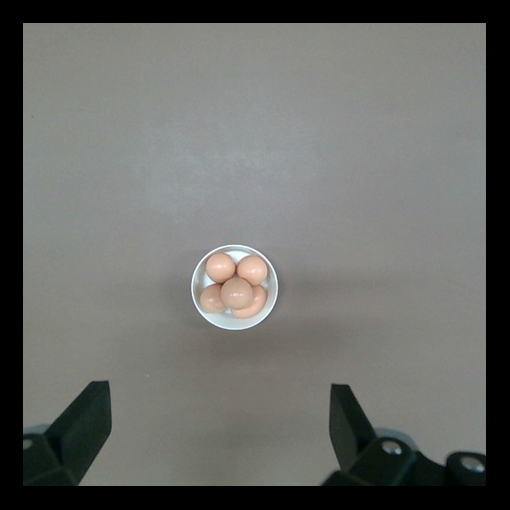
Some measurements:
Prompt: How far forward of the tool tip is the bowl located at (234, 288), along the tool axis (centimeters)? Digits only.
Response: 33.5

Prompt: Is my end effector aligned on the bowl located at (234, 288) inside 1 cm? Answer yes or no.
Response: no

